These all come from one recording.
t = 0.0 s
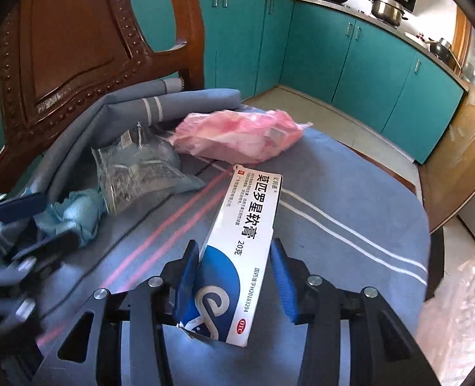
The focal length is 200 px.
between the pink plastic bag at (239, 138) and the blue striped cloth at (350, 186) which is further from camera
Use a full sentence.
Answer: Of the pair the pink plastic bag at (239, 138) and the blue striped cloth at (350, 186), the one farther out is the blue striped cloth.
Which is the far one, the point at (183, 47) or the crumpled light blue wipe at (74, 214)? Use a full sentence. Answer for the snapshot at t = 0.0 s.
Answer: Comparing the crumpled light blue wipe at (74, 214) and the point at (183, 47), the more distant object is the point at (183, 47).
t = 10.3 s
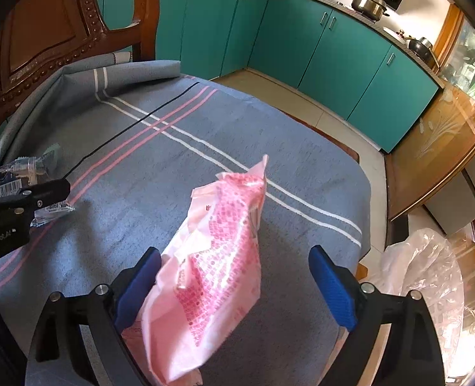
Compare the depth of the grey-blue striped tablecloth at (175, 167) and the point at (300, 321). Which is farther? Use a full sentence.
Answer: Comparing the point at (300, 321) and the grey-blue striped tablecloth at (175, 167), the more distant object is the grey-blue striped tablecloth at (175, 167).
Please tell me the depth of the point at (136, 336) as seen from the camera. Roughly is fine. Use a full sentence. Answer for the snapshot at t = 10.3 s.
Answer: Looking through the camera, the point at (136, 336) is about 8 cm away.
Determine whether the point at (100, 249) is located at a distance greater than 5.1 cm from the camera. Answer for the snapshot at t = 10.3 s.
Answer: Yes
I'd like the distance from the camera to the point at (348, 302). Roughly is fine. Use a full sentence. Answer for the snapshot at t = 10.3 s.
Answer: In camera coordinates, the point at (348, 302) has a depth of 6 cm.
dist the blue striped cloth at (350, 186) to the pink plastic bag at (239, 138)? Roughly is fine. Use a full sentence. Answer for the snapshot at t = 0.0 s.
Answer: The blue striped cloth at (350, 186) and the pink plastic bag at (239, 138) are 13 cm apart.
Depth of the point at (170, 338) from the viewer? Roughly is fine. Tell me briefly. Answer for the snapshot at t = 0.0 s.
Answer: The point at (170, 338) sits 10 cm from the camera.
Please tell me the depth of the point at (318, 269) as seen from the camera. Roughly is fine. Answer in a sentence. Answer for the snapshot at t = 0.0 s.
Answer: The distance from the camera to the point at (318, 269) comes out to 13 cm.
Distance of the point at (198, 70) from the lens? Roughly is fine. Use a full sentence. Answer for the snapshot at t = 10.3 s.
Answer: From where the picture was taken, the point at (198, 70) is about 88 cm away.
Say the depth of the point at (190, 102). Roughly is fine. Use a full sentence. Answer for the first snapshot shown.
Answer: Along the camera's viewing axis, the point at (190, 102) is 21 cm out.
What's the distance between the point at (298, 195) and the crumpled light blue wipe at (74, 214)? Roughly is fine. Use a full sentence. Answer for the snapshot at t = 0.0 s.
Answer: Taking depth into account, the point at (298, 195) and the crumpled light blue wipe at (74, 214) are 20 cm apart.
